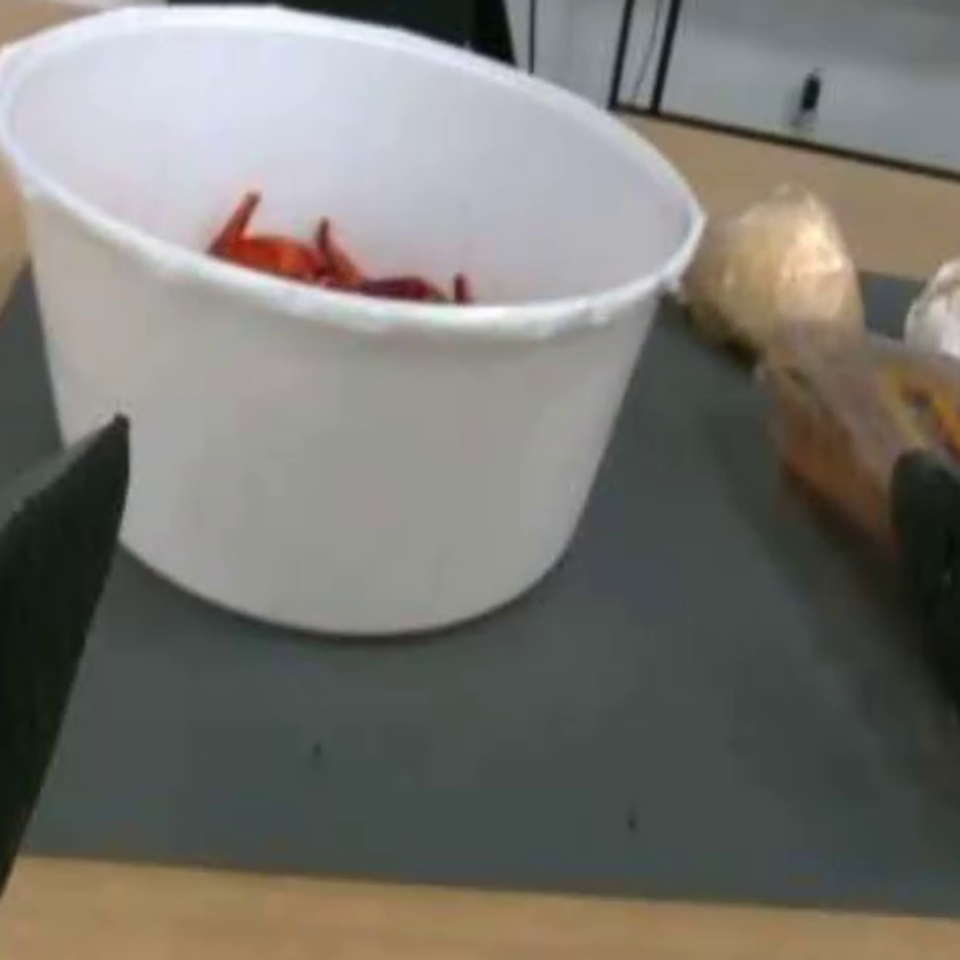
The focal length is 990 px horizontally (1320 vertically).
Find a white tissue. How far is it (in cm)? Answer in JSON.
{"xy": [954, 319], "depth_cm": 50.8}
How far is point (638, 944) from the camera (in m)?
0.239
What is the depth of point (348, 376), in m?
0.236
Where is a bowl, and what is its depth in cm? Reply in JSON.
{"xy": [360, 465], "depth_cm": 25.3}
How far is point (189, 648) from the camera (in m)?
0.278
